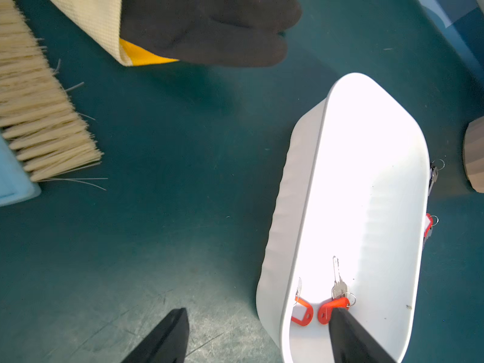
Suppose you drive the end effector forward by 20 cm. Would you still come up short of the dark glove?
[A] Yes [B] No
[B]
Which direction along the image's vertical axis must the gripper shift to point at the dark glove?
[A] down [B] up
[B]
How far left/right must the TCP travel to sit in line with the dark glove?
[A] right: 3.7 cm [B] left: 3.7 cm
[B]
